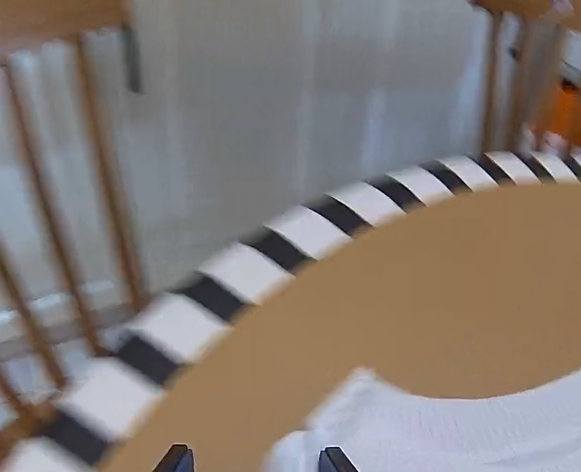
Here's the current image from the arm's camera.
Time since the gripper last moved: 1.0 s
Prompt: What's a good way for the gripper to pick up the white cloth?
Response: Pinch a raised fold and lift gently.

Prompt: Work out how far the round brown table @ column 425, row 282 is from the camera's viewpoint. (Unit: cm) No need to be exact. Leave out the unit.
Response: 23

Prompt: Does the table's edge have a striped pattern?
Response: Yes, its edge is marked with alternating black and white stripes.

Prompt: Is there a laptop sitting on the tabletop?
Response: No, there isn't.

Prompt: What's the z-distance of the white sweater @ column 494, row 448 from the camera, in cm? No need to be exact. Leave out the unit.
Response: 17

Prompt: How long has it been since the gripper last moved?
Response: 1.0 s

